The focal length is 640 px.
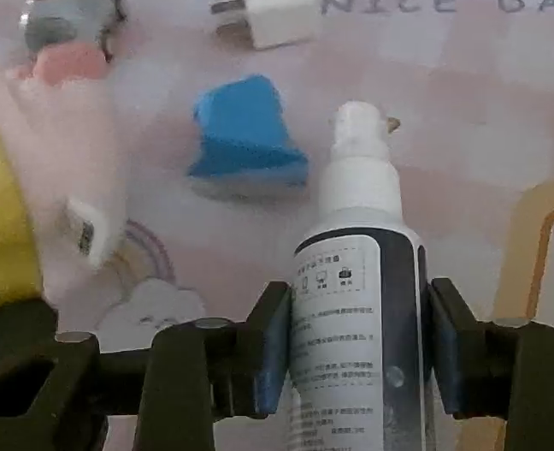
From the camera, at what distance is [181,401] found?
76mm

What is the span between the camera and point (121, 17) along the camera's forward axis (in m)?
0.30

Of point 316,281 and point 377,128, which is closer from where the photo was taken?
point 316,281

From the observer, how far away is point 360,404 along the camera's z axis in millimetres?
114

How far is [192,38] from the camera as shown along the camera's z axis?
11.29 inches

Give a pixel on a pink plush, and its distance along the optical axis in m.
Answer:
[64,141], 0.166 m

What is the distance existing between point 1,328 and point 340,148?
9.3 cm

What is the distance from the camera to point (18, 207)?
14.5 cm

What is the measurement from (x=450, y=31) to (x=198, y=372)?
226 mm

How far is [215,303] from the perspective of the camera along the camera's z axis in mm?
210

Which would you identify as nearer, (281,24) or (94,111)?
(94,111)

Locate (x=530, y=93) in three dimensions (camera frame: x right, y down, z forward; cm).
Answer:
(10.1, -5.2, 23.7)

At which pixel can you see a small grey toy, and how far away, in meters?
[69,3], 0.260 meters

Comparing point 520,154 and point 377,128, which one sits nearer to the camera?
point 377,128

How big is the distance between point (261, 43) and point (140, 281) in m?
0.12

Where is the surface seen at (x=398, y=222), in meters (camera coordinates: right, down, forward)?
(0.026, 0.000, 0.137)

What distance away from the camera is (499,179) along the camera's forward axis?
21.8cm

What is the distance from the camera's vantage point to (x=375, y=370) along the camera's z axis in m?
0.12

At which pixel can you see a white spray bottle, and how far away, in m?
(359, 269), 0.128 m

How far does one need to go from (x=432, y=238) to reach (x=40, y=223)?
4.90 inches

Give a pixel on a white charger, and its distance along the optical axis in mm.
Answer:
[278,8], 254 mm
